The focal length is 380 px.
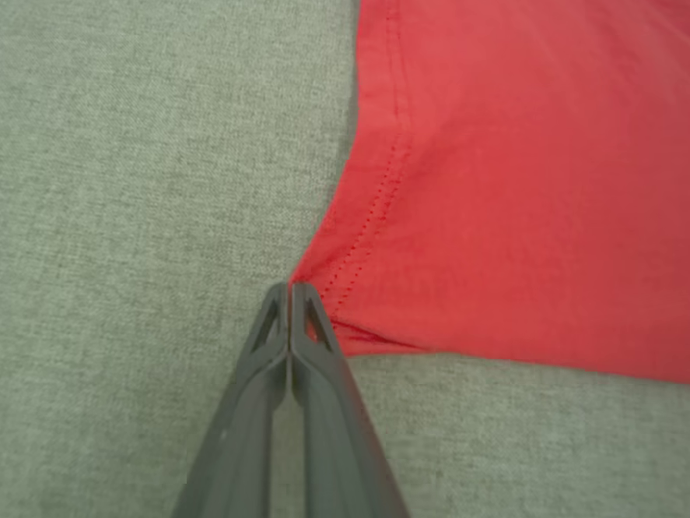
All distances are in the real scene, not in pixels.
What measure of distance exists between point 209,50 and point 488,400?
5.50 inches

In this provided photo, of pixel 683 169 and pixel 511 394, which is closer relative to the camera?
pixel 511 394

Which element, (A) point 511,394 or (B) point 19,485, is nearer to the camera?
(B) point 19,485

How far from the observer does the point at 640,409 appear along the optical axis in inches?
4.61

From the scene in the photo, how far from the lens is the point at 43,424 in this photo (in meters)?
0.08

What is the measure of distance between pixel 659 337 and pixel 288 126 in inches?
5.00

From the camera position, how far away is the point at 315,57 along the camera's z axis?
5.27 inches

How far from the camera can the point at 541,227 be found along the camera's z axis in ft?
0.42

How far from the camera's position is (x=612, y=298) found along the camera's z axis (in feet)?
0.40

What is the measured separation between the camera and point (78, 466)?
0.08 meters

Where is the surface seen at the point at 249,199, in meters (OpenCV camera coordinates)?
(-0.028, -0.017, 0.107)

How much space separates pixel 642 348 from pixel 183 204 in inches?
5.47

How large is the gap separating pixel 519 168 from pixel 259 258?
0.09 meters

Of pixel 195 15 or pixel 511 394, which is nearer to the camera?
pixel 511 394

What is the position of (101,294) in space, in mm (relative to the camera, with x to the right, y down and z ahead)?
(-62, 9, 89)

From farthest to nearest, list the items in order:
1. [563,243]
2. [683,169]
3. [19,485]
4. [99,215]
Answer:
1. [683,169]
2. [563,243]
3. [99,215]
4. [19,485]

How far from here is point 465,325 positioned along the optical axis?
0.11m

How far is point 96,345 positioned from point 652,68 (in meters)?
0.22

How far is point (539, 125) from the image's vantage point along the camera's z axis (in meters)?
0.14

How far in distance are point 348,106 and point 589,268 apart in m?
0.09

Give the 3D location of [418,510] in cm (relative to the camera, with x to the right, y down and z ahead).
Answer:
(1.7, 5.9, 9.2)

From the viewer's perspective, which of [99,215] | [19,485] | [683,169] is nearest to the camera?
[19,485]

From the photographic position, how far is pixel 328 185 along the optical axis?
0.11 metres
